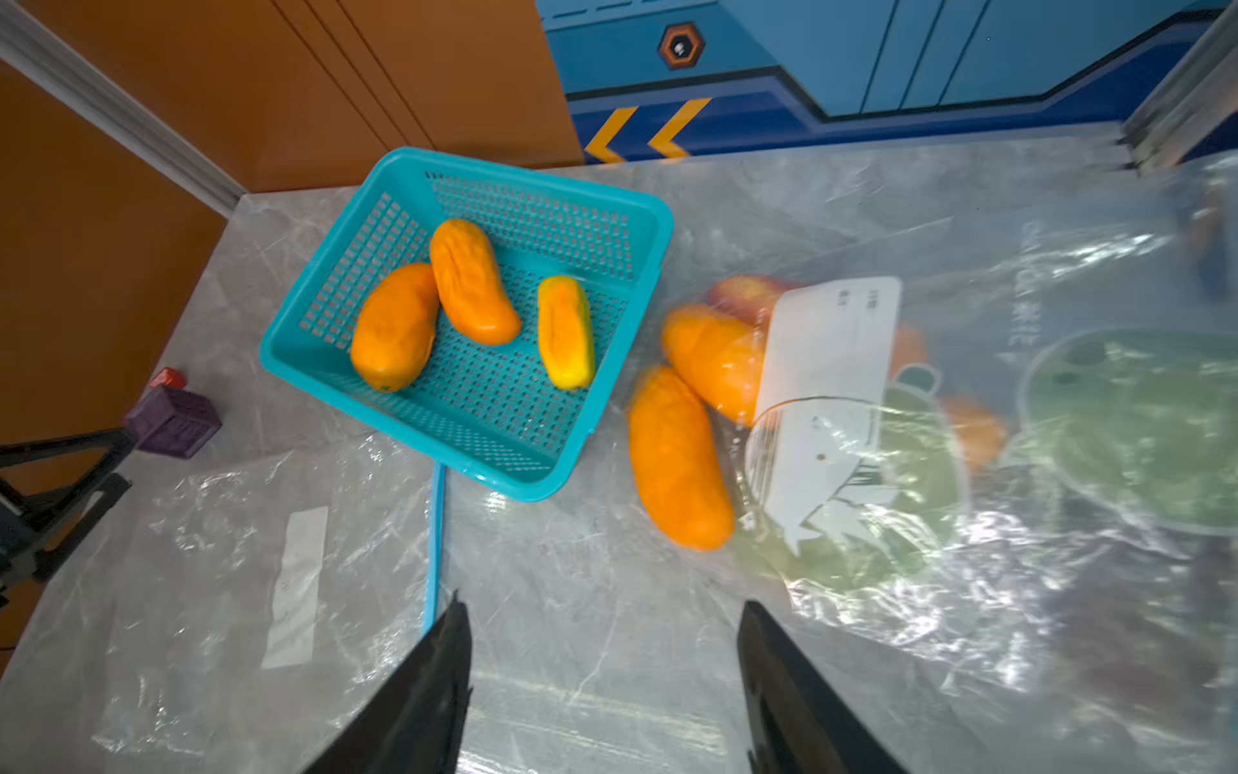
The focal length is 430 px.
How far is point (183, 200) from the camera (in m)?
0.671
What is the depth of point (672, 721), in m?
0.333
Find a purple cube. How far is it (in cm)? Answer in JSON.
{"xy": [174, 423], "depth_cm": 50.0}
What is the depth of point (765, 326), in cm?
32.1
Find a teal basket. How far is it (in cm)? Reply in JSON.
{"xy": [483, 412], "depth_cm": 46.1}
